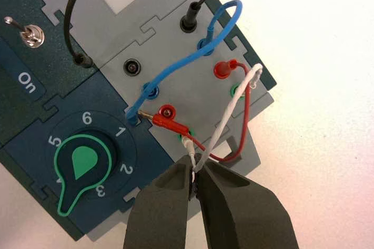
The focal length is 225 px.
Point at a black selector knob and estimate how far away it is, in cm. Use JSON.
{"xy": [84, 158], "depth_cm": 16.4}
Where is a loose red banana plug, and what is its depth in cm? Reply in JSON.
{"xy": [170, 124], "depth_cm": 17.7}
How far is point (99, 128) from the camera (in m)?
0.183
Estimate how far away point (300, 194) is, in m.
0.295
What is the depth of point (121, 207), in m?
0.191
